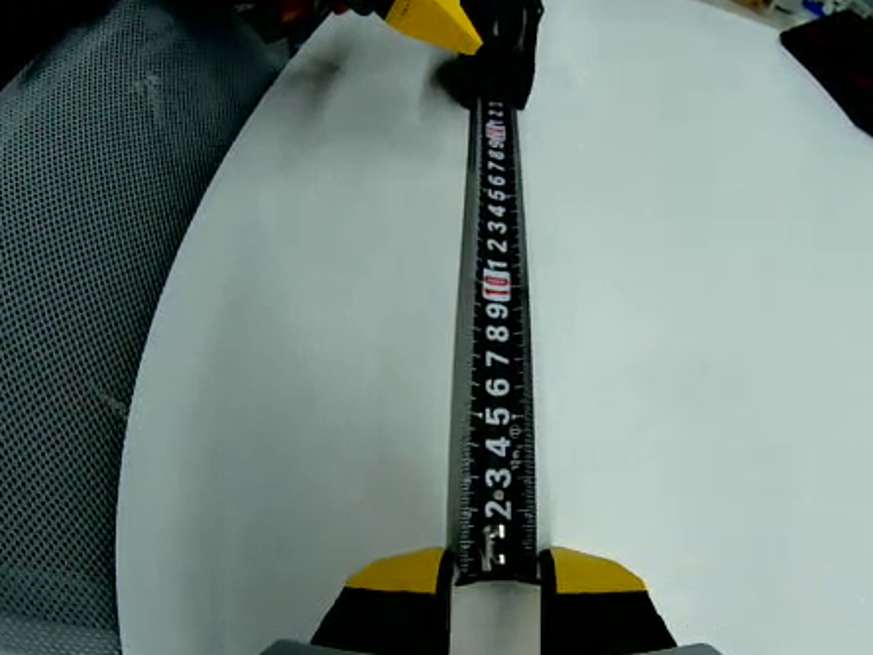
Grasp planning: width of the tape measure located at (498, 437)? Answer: That'd be about 0.024 m.
